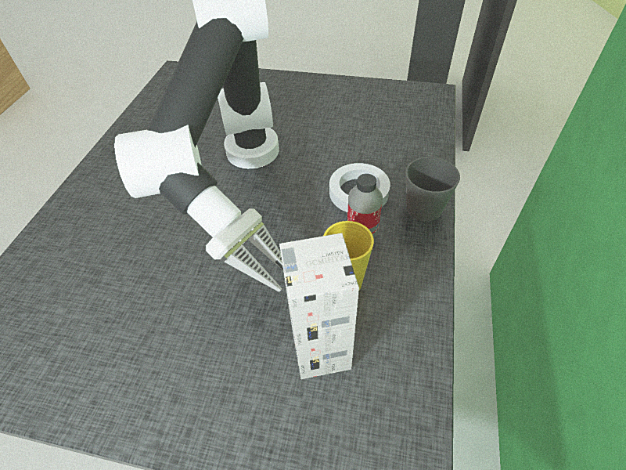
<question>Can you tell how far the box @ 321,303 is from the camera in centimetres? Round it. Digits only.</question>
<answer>43</answer>
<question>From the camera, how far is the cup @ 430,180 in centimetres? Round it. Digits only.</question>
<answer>76</answer>
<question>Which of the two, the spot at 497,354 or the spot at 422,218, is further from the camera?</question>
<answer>spot at 497,354</answer>
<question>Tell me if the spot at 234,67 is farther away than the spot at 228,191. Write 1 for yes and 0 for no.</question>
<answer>0</answer>
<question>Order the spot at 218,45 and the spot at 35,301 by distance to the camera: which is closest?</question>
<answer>spot at 218,45</answer>
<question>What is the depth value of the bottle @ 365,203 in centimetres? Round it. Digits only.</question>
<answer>66</answer>
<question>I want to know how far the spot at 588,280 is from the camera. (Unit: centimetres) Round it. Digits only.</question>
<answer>82</answer>
